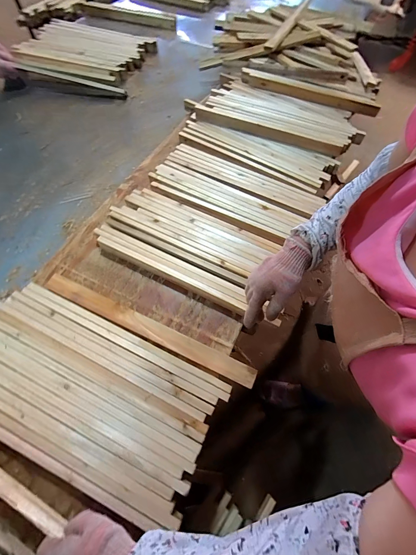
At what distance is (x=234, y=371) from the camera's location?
555 mm

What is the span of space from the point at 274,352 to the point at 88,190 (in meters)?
1.006

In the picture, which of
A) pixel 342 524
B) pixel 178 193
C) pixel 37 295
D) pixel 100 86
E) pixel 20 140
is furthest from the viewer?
pixel 100 86

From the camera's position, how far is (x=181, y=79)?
3.416 ft

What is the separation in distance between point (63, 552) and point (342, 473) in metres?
1.043

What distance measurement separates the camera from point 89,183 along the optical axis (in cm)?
82.2

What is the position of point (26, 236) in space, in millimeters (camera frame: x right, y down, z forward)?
(-485, -111, 740)

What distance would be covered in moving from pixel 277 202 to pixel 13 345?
0.690 meters

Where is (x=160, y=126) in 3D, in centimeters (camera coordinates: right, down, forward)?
(-17.0, -55.3, 96.3)

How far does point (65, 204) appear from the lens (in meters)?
0.792

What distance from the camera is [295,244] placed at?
446 millimetres

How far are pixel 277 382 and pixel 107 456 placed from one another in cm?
86.0

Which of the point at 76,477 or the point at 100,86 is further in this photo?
the point at 100,86

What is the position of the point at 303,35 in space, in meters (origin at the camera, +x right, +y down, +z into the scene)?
(0.363, -0.913, 0.942)

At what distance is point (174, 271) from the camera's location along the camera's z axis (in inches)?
24.94

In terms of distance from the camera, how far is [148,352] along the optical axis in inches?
21.66

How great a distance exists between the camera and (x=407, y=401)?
0.661ft

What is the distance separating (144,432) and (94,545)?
152 mm

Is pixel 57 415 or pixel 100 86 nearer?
pixel 57 415

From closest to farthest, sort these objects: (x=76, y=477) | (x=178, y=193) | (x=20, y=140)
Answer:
(x=76, y=477) → (x=178, y=193) → (x=20, y=140)

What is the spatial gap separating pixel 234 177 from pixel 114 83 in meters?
0.720

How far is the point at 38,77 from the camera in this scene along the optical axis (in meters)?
1.051

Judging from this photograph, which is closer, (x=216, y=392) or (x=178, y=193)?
(x=216, y=392)
